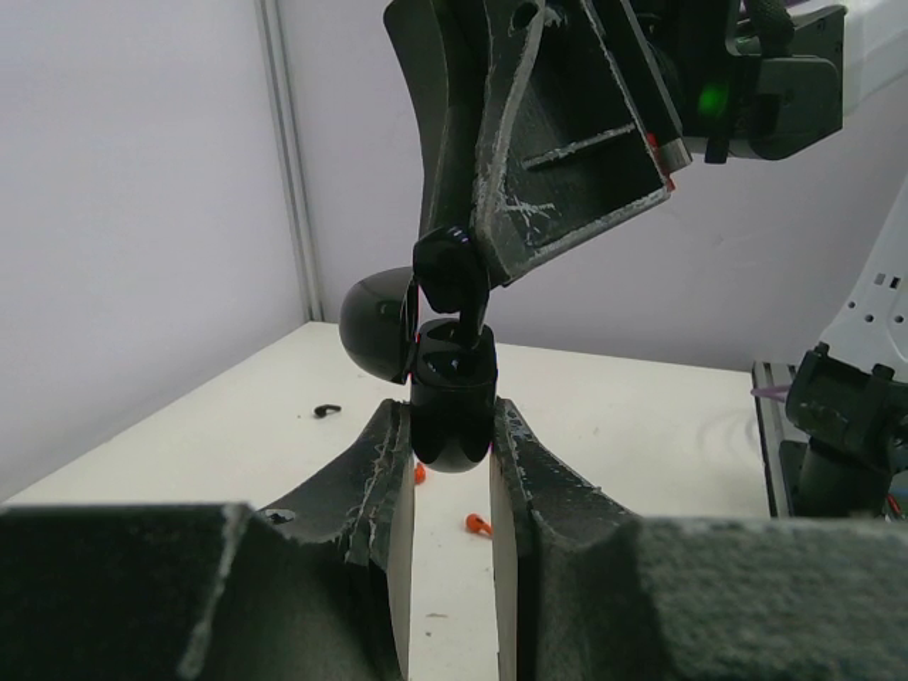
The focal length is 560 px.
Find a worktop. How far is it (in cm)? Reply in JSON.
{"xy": [626, 424], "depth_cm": 62.6}
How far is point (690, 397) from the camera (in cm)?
67.4
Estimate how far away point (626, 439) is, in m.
0.603
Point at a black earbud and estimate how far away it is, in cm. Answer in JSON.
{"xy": [451, 270], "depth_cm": 12.3}
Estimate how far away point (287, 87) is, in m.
0.861
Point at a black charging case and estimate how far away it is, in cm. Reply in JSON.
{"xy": [454, 409], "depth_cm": 12.3}
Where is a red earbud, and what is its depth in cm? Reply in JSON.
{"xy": [478, 524], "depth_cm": 48.1}
